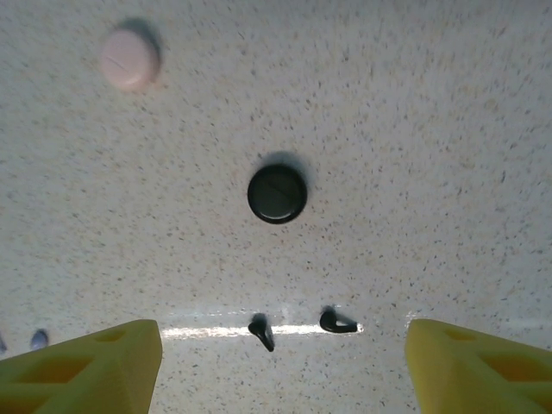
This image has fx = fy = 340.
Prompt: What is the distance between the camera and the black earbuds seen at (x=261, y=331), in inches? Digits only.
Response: 11.8

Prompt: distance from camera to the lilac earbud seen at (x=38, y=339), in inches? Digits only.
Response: 13.5

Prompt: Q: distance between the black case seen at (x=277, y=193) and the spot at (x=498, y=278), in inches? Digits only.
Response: 7.5

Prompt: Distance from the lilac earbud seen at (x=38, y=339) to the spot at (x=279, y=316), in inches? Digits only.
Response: 10.0

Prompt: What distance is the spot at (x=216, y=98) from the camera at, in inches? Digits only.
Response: 11.2

